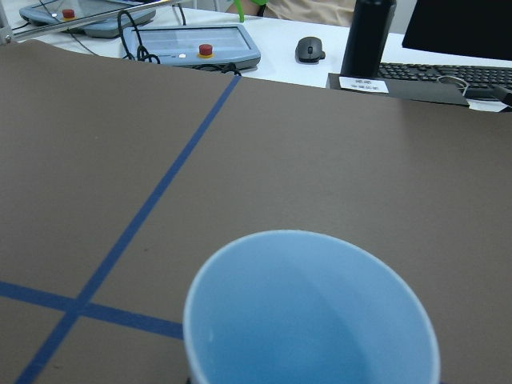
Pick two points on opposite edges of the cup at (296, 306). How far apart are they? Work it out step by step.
Physical size ≈ 9.0 cm
Endpoints: (184, 306), (422, 306)
Apparent size = 422 − 184 = 238 px
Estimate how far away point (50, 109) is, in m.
0.446
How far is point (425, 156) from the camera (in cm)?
41.5
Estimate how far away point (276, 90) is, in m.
0.522
